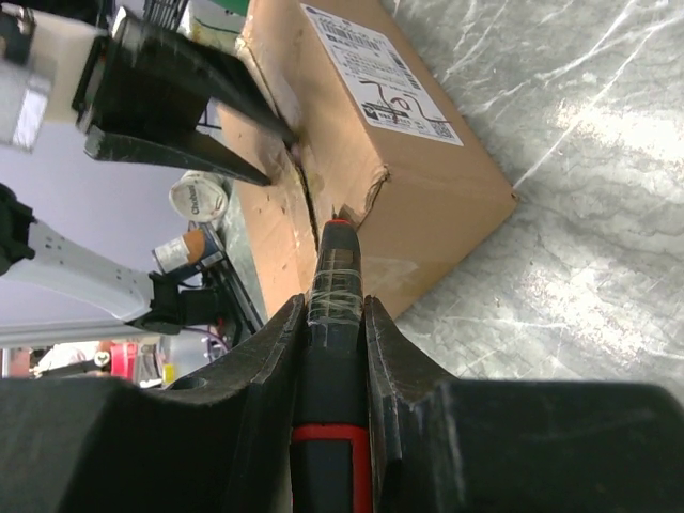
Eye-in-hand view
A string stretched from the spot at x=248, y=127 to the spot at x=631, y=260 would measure 291mm.
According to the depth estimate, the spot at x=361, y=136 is 215mm from the camera.
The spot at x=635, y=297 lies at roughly 203mm from the camera.
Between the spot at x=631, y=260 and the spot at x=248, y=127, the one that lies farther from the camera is the spot at x=248, y=127.
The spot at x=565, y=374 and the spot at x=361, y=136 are 171mm apart.
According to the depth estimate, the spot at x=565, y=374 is 230mm from the camera.
